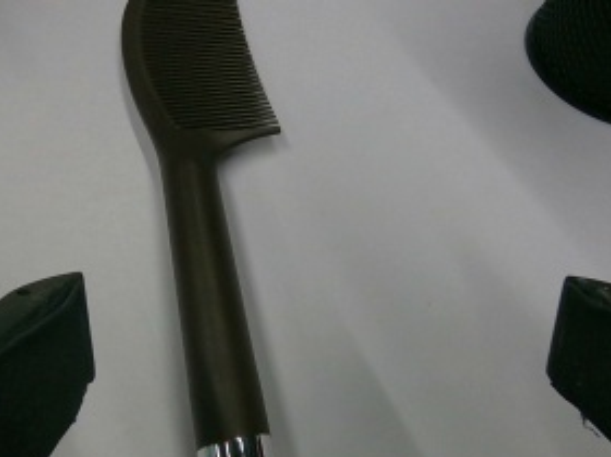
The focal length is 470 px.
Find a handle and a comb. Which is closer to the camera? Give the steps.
Handle: at (227, 403), depth ≈ 12.0 cm
Comb: at (192, 77), depth ≈ 19.0 cm
Comparison: 12.0 < 19.0
Closer to the camera: handle
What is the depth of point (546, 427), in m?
0.136
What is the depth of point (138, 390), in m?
0.140
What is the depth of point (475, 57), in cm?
20.3
